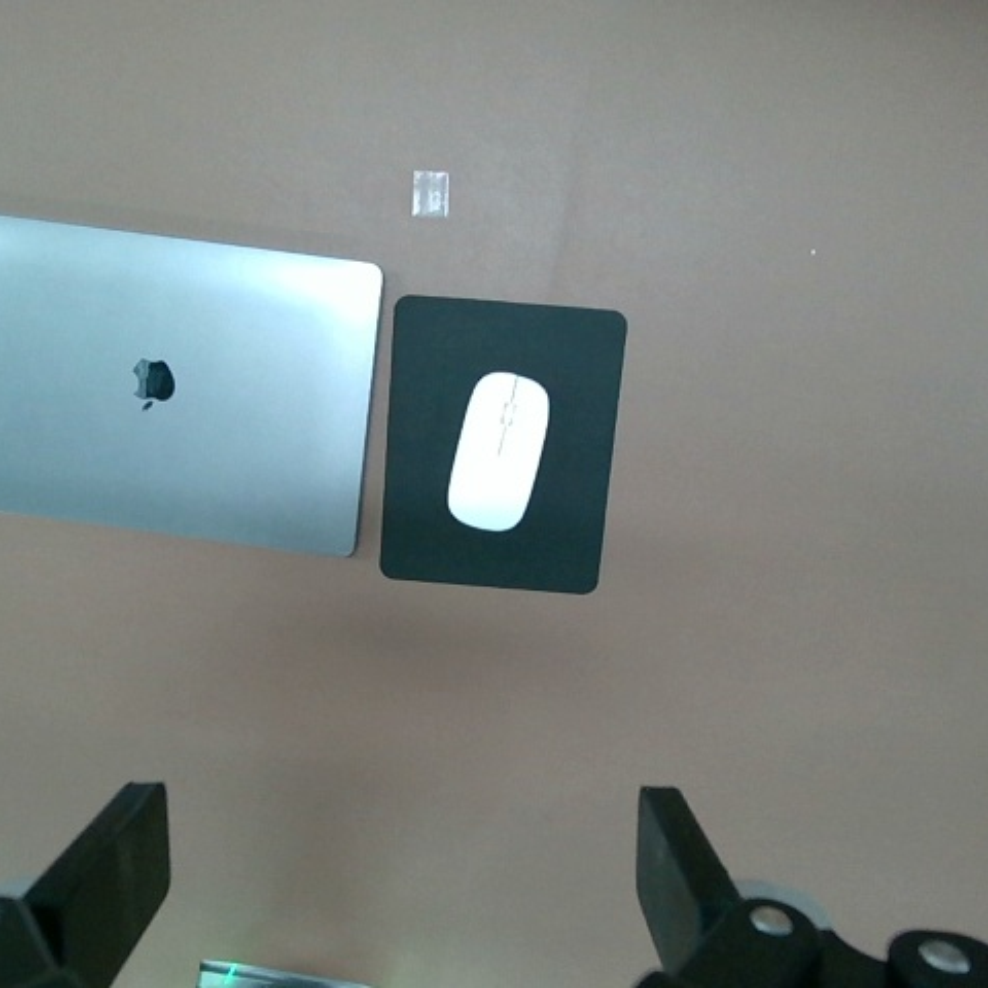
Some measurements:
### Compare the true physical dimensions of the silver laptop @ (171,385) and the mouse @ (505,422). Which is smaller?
mouse

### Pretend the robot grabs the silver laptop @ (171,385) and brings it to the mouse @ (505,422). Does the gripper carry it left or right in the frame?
right

